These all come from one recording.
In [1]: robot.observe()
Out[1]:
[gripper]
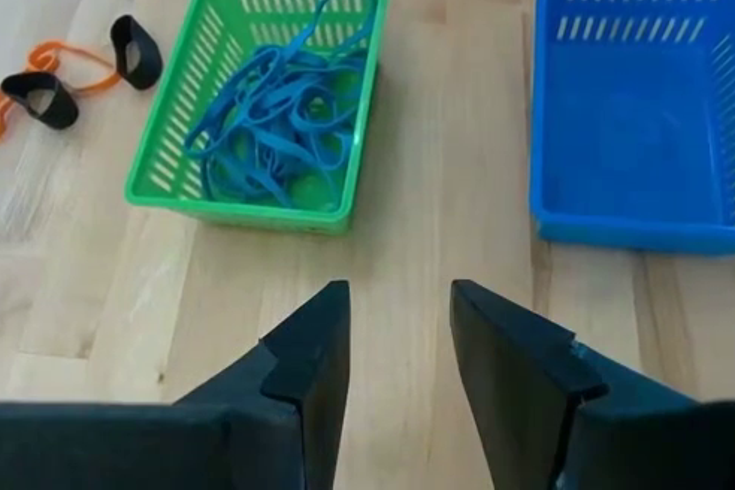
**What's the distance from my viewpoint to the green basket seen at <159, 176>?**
The green basket seen at <159, 176> sits about 9.8 inches away.

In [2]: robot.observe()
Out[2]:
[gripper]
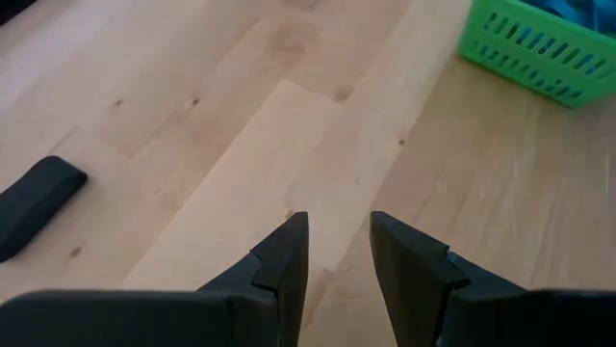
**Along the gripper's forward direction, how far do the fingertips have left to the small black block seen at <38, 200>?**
2.1 inches forward.

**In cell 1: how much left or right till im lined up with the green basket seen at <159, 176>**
4.4 inches to the left, roughly.

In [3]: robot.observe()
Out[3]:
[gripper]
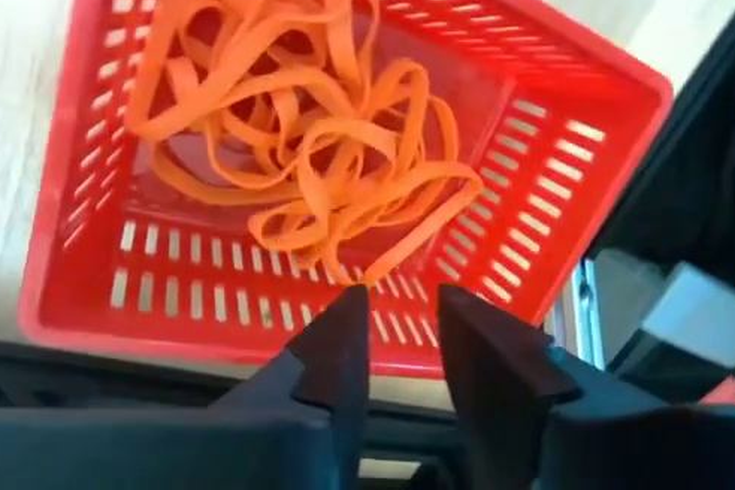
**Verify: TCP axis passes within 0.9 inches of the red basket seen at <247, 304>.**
no

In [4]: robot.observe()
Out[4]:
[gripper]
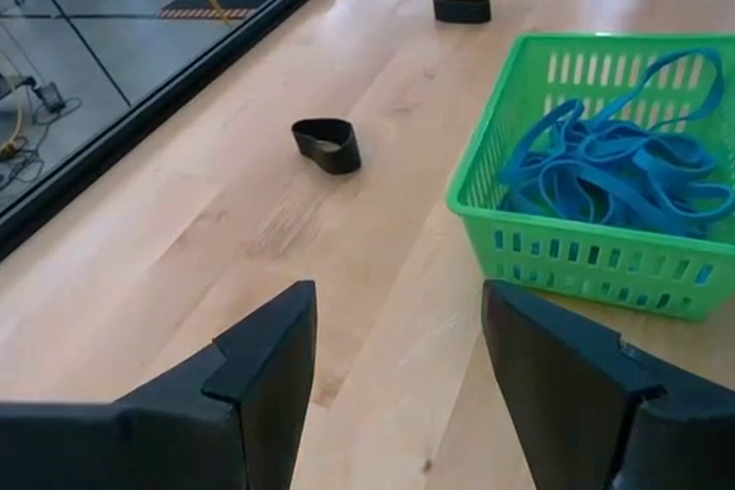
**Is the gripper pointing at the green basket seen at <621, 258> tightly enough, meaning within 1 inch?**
no

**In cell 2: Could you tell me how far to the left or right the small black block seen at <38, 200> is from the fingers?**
Should be 6.1 inches to the left.

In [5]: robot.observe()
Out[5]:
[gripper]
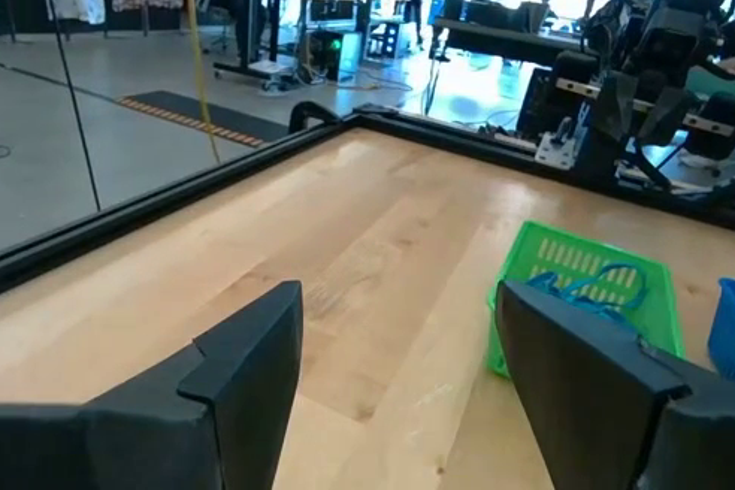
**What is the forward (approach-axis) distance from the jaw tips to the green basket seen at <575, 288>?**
10.0 inches more.

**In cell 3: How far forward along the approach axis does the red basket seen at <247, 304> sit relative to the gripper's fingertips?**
1.4 inches ahead.

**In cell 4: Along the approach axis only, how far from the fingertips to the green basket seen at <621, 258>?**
2.5 inches.

